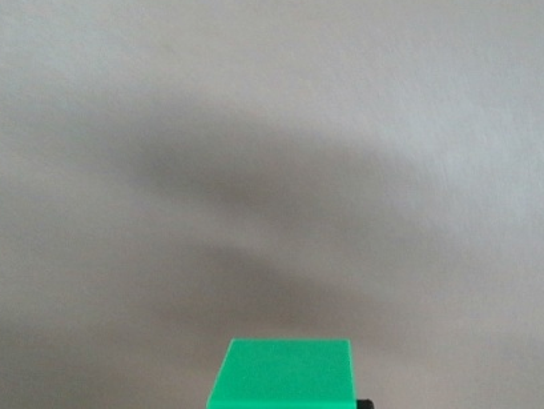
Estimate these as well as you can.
- sensor-to-surface at x=427, y=112 distance (inches): 9.8
- the surface at x=378, y=408 depth from viewpoint (inches): 10.7
- the surface at x=12, y=365 distance from viewpoint (inches): 12.3
- the surface at x=325, y=396 depth from viewpoint (inches): 4.5
